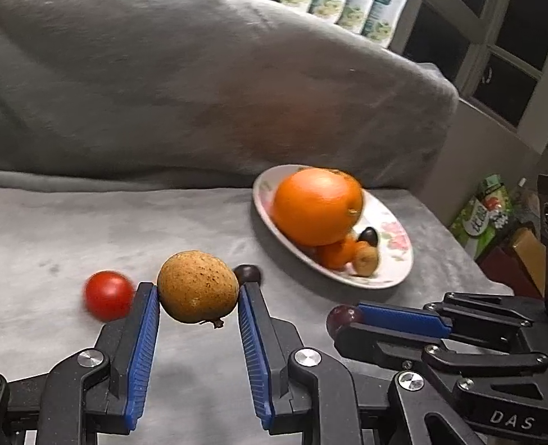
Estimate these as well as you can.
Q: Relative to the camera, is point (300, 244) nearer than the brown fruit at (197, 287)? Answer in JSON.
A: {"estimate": false}
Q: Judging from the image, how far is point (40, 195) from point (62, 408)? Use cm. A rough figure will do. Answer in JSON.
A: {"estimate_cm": 25}
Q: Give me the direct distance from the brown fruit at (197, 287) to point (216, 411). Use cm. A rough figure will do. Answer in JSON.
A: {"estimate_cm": 12}
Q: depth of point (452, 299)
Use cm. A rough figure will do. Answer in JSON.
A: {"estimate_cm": 20}
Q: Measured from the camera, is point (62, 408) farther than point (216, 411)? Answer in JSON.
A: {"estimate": false}
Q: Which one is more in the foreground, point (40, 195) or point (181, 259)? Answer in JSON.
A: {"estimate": "point (181, 259)"}
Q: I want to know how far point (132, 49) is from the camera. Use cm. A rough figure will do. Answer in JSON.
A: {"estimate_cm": 22}
